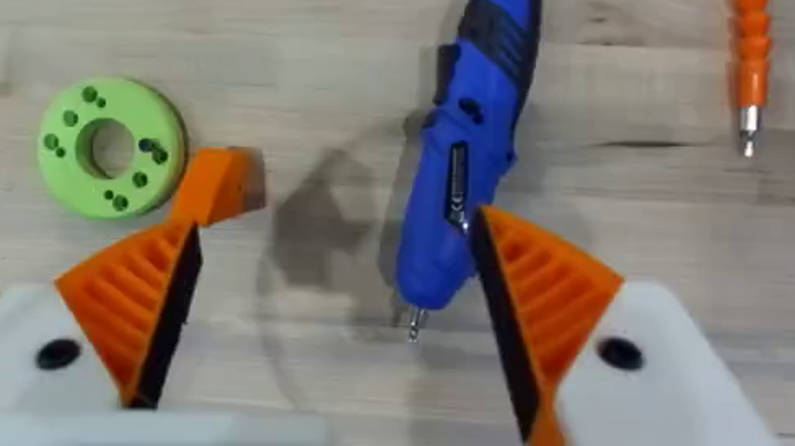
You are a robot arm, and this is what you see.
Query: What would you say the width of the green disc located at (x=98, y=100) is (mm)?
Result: 91 mm
